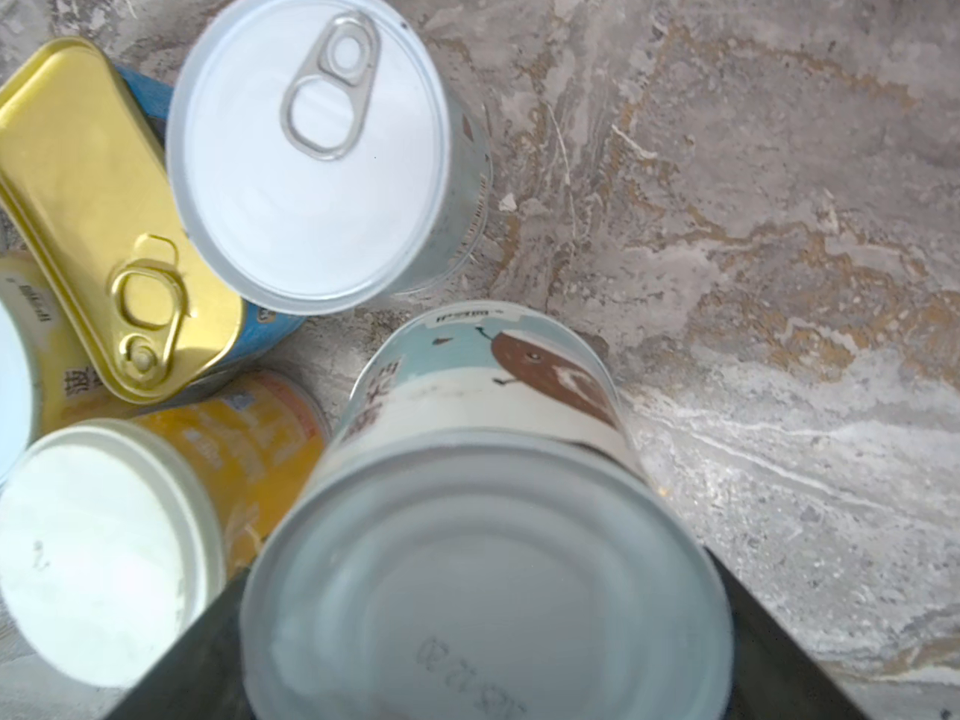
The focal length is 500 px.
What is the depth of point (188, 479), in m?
0.13
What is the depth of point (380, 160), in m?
0.12
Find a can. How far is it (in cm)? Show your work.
Position in the image: (327, 148)
Opposite edges: (195, 245), (437, 70)
Size in the image = sqrt((437 - 195)^2 + (245 - 70)^2) = 299 px
Real size ≈ 7.4 cm
Distance from the camera = focal length * real size / size in the image = 500 * 7.4 / 299 = 12.4 cm
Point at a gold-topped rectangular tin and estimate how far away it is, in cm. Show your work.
Position in the image: (73, 167)
Opposite edges: (19, 70), (199, 376)
Size in the image = sqrt((199 - 19)^2 + (376 - 70)^2) = 355 px
Real size ≈ 10.2 cm
Distance from the camera = focal length * real size / size in the image = 500 * 10.2 / 355 = 14.4 cm
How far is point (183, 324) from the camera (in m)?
0.15
